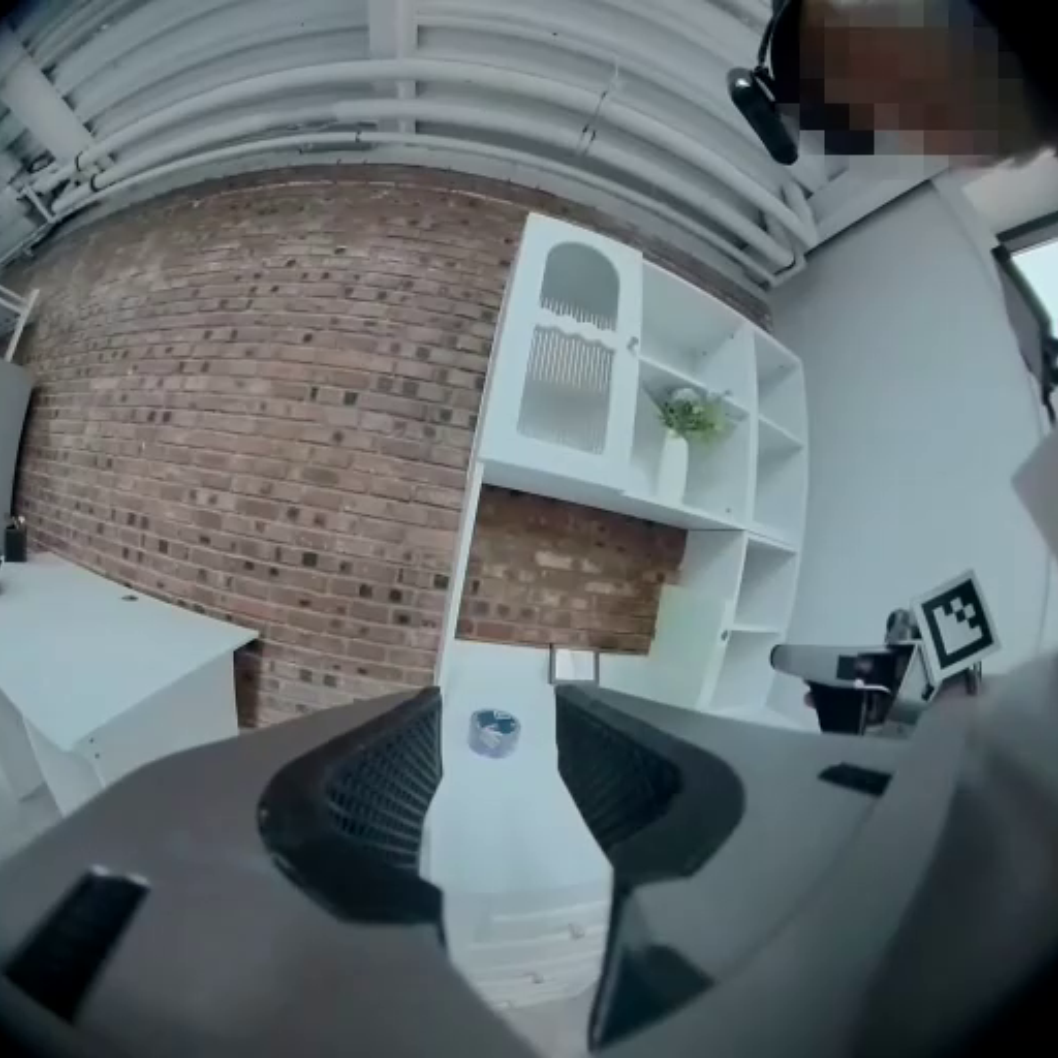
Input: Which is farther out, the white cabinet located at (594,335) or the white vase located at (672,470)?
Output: the white vase
